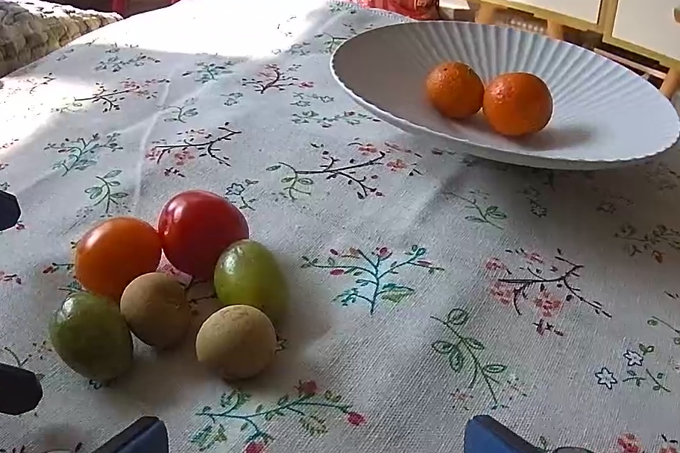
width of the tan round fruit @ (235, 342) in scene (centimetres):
2.5
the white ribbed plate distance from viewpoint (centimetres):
29.5
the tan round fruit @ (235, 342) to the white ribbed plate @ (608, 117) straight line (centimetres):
26.8
